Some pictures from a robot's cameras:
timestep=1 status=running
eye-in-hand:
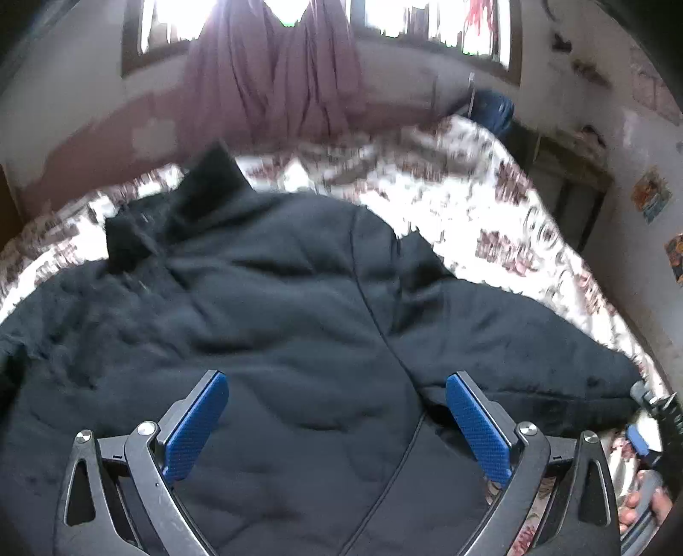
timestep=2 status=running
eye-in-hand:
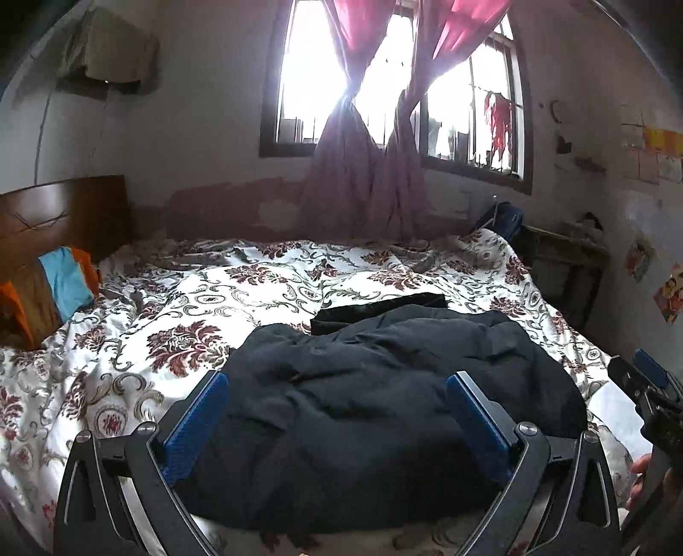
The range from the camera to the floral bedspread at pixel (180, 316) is 47.0cm.
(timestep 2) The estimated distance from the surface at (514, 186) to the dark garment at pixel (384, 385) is 180.2cm.
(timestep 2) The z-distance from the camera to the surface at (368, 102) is 117.9cm.
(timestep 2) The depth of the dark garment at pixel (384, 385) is 25.1cm.
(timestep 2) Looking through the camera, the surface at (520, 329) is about 36.7cm away.
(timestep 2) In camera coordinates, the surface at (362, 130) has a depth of 117.0cm.
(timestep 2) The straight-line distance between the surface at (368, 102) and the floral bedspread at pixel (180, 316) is 142.6cm.
